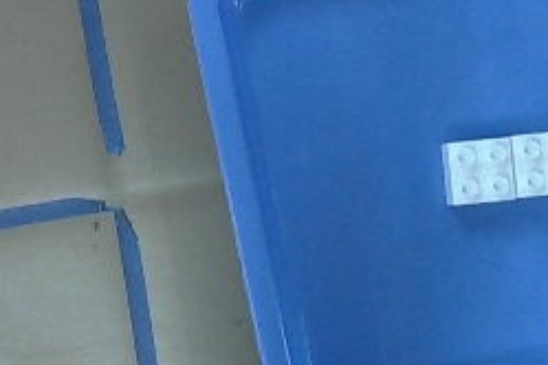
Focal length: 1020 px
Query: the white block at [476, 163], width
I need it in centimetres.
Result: 3.3 centimetres or so.
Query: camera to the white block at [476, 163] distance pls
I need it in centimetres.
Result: The camera is 51.3 centimetres from the white block at [476, 163].
